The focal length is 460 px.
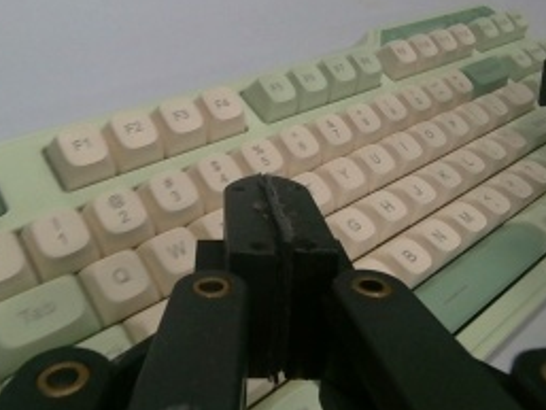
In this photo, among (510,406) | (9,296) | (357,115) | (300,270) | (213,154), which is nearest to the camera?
(510,406)

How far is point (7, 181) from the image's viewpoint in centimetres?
13.5

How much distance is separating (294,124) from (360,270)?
0.401 ft

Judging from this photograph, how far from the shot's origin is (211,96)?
174mm

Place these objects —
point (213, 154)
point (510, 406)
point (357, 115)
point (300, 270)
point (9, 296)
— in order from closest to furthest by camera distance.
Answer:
point (510, 406) < point (300, 270) < point (9, 296) < point (213, 154) < point (357, 115)

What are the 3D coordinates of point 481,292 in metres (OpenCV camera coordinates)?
(0.070, 0.030, 0.166)

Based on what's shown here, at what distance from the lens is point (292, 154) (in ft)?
0.571

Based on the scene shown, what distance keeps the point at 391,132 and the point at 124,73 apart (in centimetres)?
13.4

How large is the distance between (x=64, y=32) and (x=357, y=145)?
0.546ft

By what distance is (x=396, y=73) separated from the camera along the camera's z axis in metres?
0.238

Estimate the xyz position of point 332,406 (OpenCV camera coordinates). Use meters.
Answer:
(0.010, 0.033, 0.077)

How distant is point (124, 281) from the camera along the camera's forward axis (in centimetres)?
12.4

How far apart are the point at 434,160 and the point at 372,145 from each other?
3.5 centimetres

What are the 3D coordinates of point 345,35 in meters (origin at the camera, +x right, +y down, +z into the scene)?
(0.048, -0.115, 0.321)

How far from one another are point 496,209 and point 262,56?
0.154 m

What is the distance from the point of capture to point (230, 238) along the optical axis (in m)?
0.084

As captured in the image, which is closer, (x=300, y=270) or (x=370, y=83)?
(x=300, y=270)

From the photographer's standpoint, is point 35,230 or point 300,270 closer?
point 300,270

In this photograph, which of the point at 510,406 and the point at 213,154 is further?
the point at 213,154

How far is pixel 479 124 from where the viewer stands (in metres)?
0.232

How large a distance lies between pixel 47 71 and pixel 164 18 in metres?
0.087

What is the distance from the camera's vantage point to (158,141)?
0.156 metres

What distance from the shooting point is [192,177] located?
15.4cm
